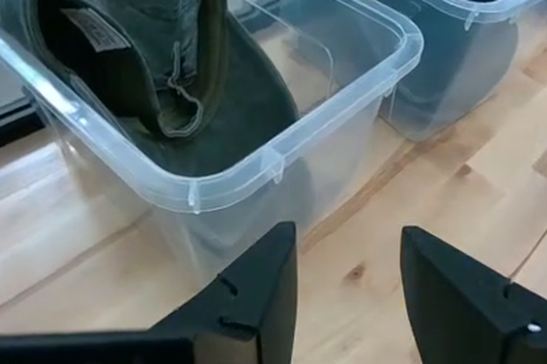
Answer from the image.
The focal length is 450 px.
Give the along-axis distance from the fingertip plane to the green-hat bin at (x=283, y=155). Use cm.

9.2 cm

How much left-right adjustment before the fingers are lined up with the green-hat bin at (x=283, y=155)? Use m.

0.024 m to the left

